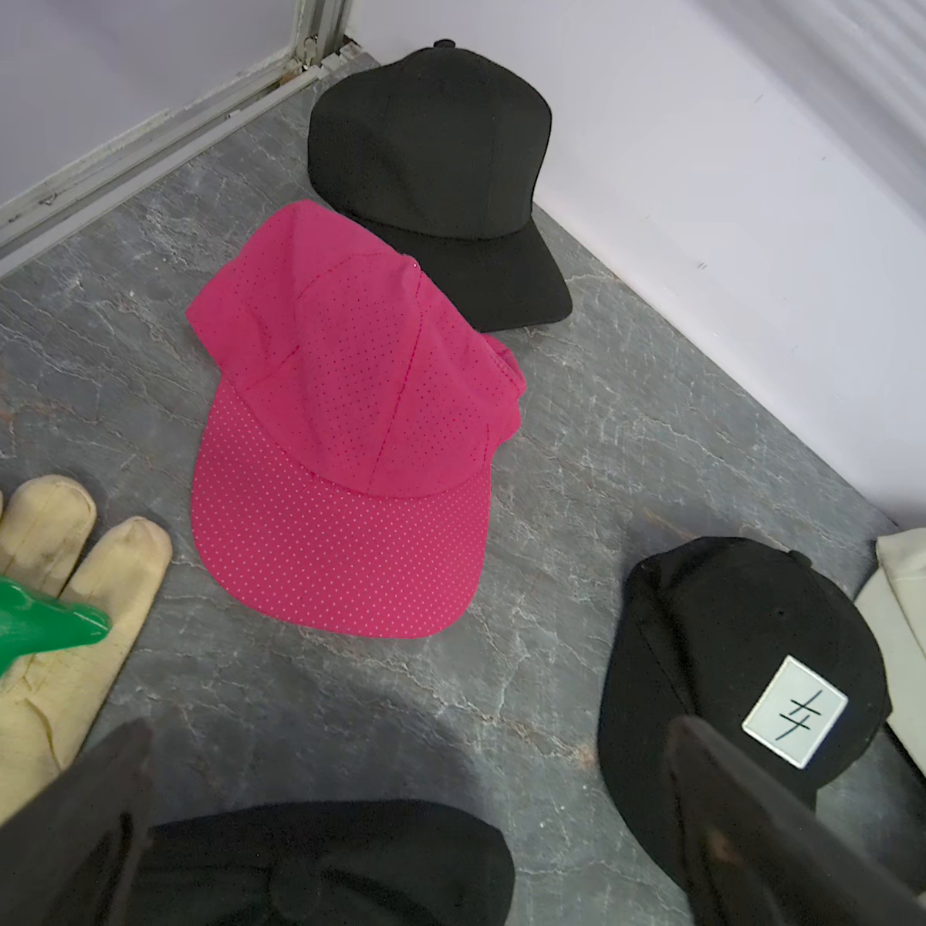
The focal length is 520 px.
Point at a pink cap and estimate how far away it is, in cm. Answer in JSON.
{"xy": [362, 419], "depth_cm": 28.8}
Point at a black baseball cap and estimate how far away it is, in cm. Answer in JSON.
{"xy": [732, 612], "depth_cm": 31.2}
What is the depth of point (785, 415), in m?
0.514
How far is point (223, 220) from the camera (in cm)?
34.8
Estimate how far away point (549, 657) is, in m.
0.321
